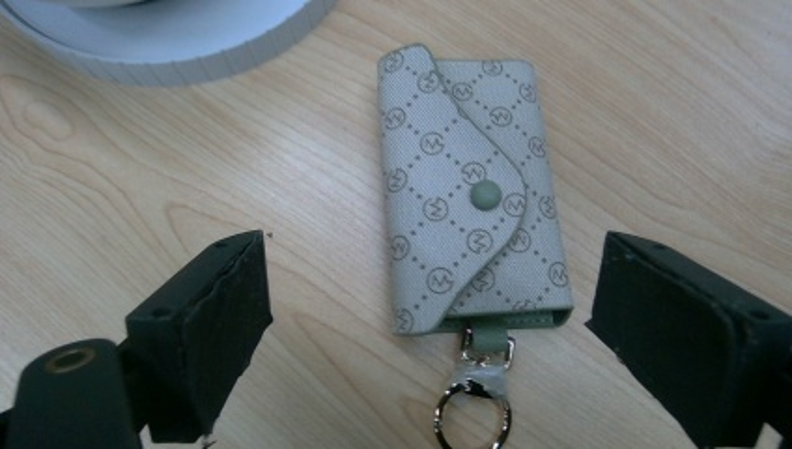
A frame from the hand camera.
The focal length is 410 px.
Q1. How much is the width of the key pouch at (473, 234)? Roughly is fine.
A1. ~6 cm

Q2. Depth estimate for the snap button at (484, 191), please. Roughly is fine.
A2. ~13 cm

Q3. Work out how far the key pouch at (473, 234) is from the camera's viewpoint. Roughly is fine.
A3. ~13 cm

